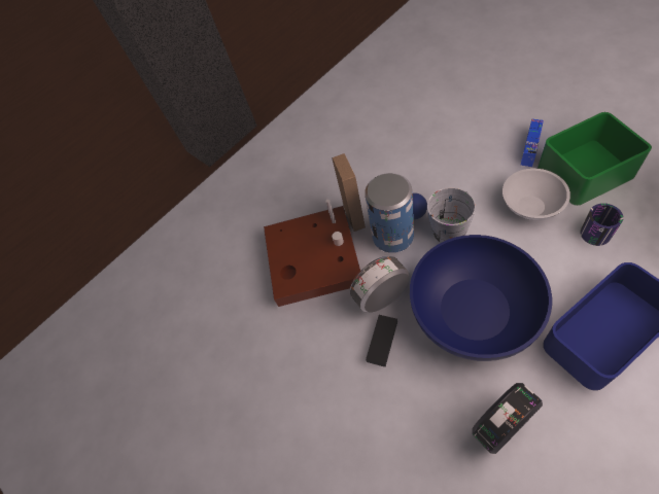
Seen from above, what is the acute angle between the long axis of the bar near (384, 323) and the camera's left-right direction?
72°
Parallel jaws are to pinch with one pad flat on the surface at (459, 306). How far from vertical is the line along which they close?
0°
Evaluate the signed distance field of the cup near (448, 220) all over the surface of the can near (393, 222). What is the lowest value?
2.1 cm
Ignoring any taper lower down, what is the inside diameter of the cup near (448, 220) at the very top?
6.5 cm
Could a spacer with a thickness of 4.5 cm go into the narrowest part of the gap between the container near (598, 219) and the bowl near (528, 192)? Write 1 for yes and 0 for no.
0
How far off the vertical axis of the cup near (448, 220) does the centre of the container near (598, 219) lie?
21.1 cm
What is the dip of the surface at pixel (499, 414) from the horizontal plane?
18°
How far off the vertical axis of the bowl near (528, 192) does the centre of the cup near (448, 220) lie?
13.4 cm
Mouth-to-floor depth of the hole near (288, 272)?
1.3 cm
